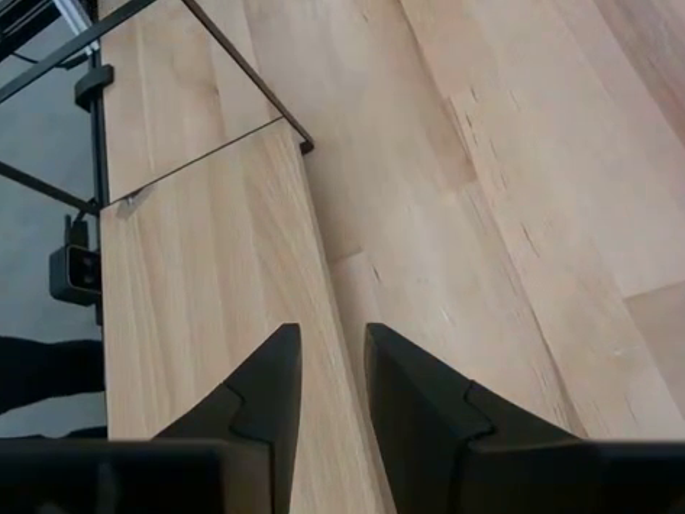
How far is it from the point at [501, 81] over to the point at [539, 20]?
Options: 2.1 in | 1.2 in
2.1 in
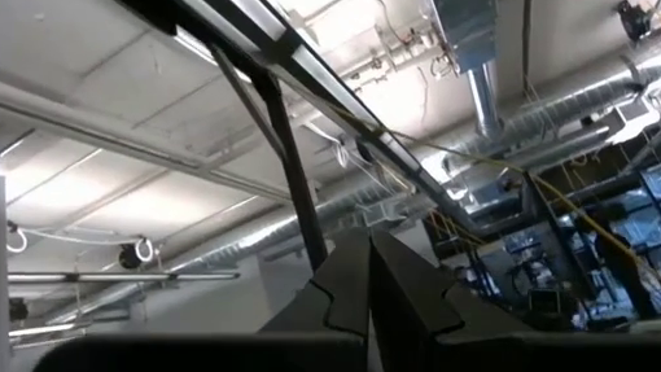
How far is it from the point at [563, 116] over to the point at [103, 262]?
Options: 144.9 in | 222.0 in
222.0 in
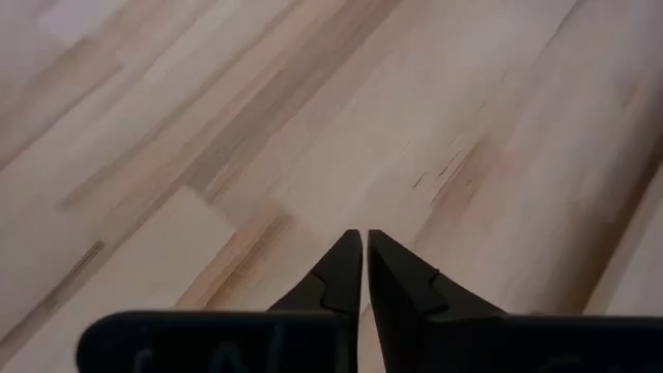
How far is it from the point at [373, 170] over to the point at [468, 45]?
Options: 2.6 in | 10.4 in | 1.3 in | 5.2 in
5.2 in
